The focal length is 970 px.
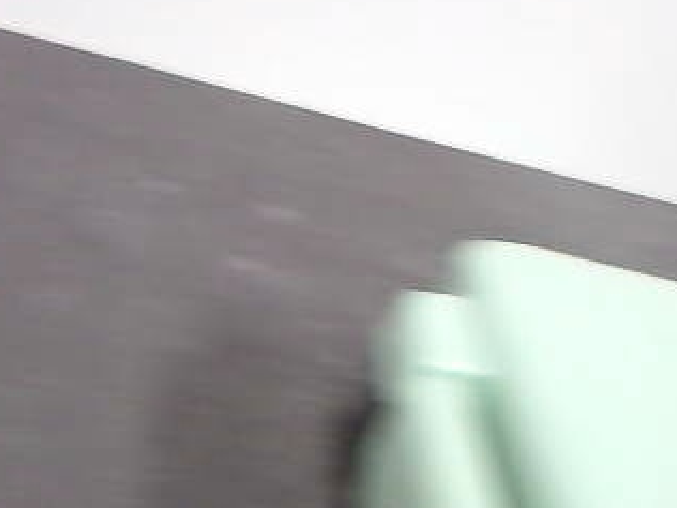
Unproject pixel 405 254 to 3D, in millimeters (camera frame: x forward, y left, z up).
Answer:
(555, -39, 0)

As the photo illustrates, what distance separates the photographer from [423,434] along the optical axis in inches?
10.35

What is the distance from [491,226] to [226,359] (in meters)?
0.28

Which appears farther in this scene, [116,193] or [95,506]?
[116,193]

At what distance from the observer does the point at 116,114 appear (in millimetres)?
613

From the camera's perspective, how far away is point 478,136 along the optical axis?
0.75 m

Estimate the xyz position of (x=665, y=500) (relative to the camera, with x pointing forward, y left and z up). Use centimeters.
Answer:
(23.7, -8.2, -6.2)

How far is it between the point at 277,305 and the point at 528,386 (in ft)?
0.66

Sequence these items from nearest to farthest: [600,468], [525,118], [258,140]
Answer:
1. [600,468]
2. [258,140]
3. [525,118]

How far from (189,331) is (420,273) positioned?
0.540 ft

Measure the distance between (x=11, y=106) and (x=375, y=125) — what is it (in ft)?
0.88

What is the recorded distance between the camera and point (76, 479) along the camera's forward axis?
0.32 m

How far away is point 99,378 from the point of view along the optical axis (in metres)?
0.37

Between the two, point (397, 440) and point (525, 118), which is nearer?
point (397, 440)

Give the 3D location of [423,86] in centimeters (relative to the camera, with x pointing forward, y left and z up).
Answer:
(72.7, -6.3, 12.3)

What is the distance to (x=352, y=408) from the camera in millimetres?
397

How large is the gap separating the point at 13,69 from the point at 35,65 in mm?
21

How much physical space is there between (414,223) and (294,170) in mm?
83

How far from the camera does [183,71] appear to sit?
700 mm

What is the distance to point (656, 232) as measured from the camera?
71.8 centimetres

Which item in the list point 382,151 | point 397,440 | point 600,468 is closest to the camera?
point 600,468

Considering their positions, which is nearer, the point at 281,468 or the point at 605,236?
the point at 281,468

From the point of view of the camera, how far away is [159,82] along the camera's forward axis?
2.262 feet
